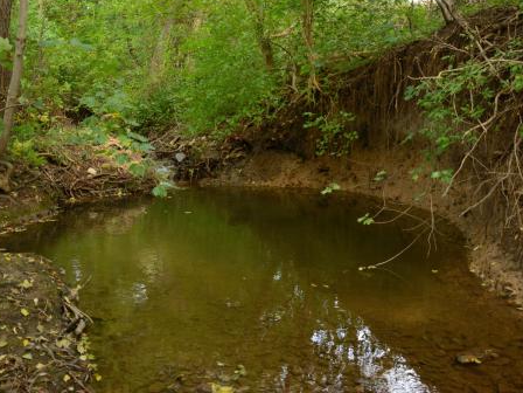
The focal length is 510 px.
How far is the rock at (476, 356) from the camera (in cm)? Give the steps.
Edge pixels: (455, 361), (498, 354)
Physical size ≈ 32.3 cm
Size in the image = √((498 - 455)² + (361 - 354)²) = 44 px
Depth = focal length × physical size / size in the image = 510 × 32.3 / 44 = 374.4 cm
